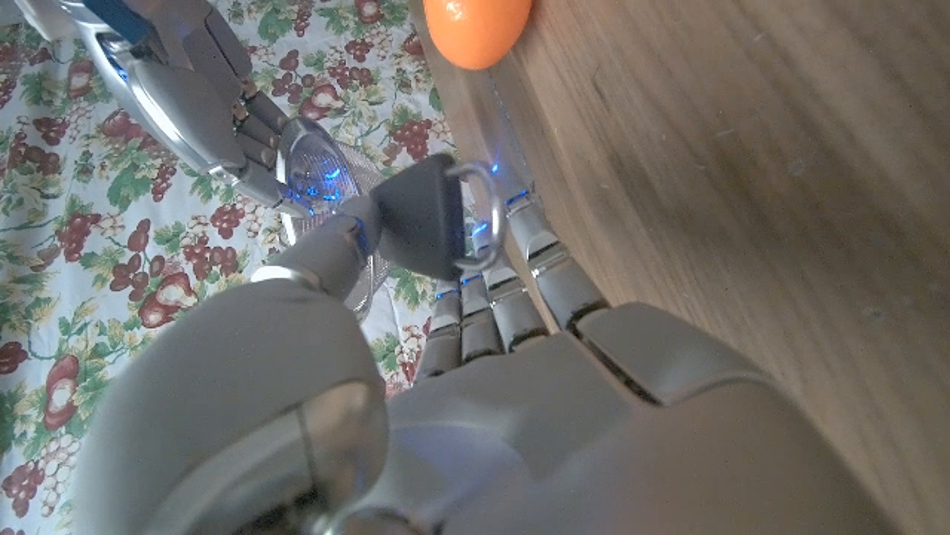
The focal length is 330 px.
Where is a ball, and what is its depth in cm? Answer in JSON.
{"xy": [475, 27], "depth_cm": 20.8}
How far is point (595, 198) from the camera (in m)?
0.219
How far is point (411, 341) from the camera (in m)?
0.528
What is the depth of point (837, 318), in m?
0.106
